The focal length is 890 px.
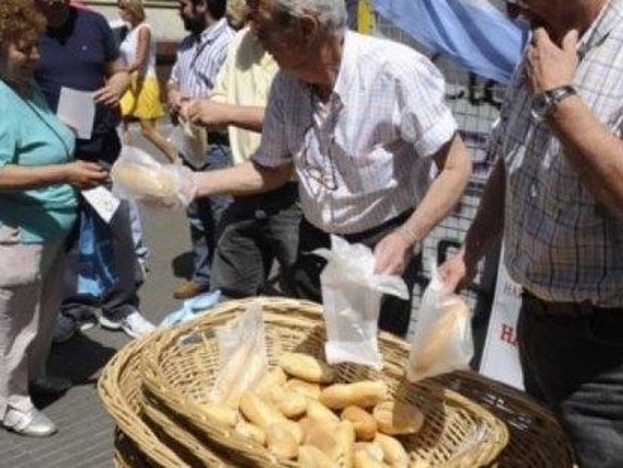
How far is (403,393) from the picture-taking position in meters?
1.77

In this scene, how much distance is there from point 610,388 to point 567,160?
49 cm

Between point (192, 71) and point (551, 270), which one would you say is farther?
point (192, 71)

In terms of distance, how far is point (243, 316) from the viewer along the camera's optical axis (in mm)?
1899

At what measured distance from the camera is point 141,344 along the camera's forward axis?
186cm

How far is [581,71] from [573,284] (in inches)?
15.6

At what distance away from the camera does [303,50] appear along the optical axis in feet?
7.54

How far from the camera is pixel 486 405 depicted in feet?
5.65

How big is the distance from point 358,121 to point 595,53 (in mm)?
890

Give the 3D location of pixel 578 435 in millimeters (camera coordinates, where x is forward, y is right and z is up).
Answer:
(1744, 535, -404)

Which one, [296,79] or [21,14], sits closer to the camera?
[296,79]

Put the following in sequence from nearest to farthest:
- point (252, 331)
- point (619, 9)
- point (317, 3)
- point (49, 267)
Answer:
point (619, 9), point (252, 331), point (317, 3), point (49, 267)

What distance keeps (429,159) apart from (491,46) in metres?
0.80

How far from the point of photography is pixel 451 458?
156 centimetres

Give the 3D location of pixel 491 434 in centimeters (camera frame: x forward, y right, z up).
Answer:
(156, 32, -36)

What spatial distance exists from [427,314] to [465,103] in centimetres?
179

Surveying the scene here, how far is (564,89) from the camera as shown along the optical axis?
1430 millimetres

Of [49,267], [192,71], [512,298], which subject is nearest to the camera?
[512,298]

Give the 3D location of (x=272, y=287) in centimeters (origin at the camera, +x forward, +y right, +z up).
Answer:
(474, -21, -28)

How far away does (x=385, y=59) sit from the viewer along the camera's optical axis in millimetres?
2373

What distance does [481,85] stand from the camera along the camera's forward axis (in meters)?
3.26

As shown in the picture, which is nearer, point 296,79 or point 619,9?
point 619,9

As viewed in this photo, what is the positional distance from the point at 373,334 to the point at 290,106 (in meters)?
0.98
